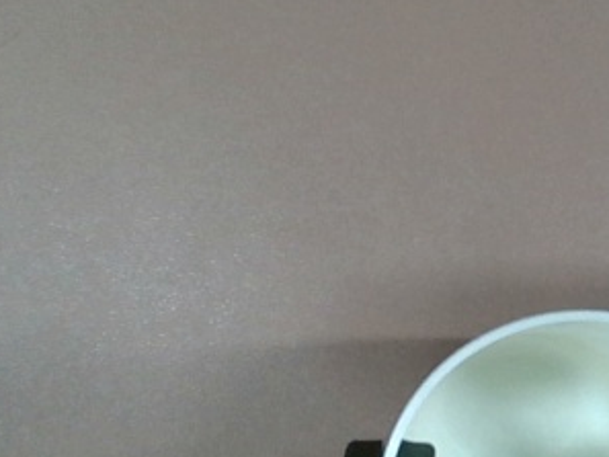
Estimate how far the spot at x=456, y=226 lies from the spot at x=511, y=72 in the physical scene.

Roughly 5.0 cm in a straight line.

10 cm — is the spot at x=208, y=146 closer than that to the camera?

nope

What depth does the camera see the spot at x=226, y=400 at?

The camera is 23.5 cm from the spot at x=226, y=400.

